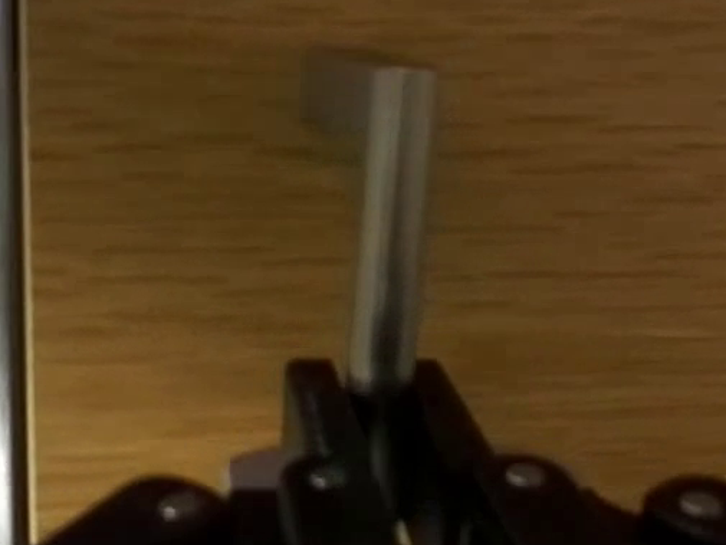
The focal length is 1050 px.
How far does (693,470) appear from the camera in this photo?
22.3 centimetres

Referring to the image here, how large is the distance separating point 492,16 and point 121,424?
102 mm

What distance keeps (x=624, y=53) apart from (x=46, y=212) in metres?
0.11

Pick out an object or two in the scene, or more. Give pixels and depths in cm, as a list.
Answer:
- door (608, 168): 21.6 cm

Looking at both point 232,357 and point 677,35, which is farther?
point 677,35

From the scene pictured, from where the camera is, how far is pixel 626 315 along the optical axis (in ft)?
0.72

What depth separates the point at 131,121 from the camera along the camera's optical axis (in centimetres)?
18.1

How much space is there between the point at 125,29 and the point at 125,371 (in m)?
0.06

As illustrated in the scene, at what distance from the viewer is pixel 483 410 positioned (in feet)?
0.68

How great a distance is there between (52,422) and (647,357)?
11.7 cm

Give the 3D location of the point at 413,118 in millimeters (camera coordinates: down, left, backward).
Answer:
(-24, -7, -172)

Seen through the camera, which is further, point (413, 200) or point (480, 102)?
point (480, 102)

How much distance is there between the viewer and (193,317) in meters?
0.19

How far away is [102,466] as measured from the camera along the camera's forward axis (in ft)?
0.58

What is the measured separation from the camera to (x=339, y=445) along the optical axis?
13.9cm

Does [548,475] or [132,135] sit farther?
[132,135]

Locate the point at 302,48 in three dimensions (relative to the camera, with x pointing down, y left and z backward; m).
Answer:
(-0.040, 0.011, -0.193)

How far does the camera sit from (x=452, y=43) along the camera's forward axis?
20.4 cm
